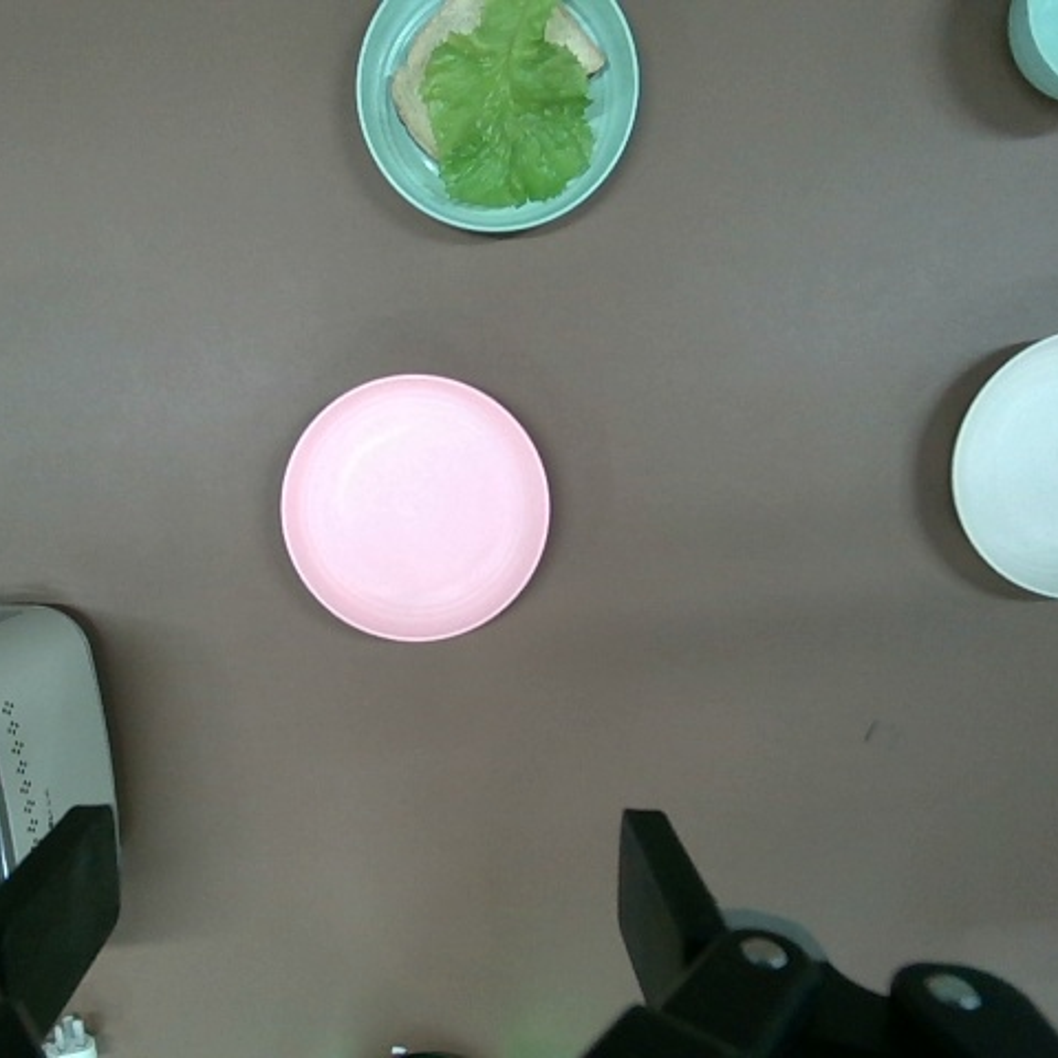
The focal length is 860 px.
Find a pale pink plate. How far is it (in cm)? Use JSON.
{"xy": [415, 508], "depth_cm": 65.8}
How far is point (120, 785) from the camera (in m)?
0.70
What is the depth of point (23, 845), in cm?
54.7
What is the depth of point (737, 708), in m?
0.67
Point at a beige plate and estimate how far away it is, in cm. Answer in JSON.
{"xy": [1050, 463], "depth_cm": 61.6}
